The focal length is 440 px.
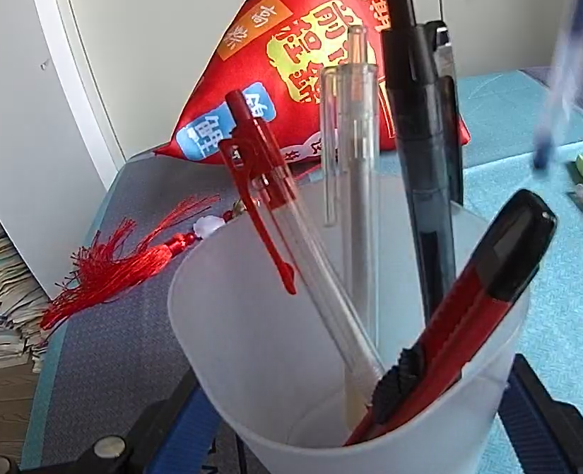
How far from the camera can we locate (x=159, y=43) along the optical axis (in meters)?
0.549

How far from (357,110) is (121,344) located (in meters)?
0.176

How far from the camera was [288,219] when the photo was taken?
0.338 feet

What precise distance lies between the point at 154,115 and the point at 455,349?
24.55 inches

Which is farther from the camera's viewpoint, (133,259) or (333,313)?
(133,259)

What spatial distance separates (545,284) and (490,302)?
14.2 centimetres

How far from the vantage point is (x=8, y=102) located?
50.8 cm

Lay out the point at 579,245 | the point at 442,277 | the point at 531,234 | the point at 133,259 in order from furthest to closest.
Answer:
the point at 133,259 → the point at 579,245 → the point at 442,277 → the point at 531,234

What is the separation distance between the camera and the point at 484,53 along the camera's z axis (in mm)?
577

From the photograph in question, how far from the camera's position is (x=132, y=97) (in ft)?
1.945

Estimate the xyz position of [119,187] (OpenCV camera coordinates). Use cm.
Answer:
(-15.4, -4.3, 36.3)

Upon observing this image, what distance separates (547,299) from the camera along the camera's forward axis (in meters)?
0.173

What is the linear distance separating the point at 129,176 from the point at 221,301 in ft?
1.010

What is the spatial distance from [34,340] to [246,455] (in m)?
0.977

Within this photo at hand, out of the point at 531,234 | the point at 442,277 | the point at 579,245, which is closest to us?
the point at 531,234

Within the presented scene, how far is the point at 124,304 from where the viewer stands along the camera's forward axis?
0.773 ft

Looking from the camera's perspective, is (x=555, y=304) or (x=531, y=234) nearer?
(x=531, y=234)

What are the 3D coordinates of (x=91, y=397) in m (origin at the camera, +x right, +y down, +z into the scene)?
(-0.101, 0.076, 0.186)

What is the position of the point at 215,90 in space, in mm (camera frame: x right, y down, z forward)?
(-44, -81, 233)

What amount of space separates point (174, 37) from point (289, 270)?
54.7 cm

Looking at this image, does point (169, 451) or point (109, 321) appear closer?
point (169, 451)

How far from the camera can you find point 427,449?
2.79 inches

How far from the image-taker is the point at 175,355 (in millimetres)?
199
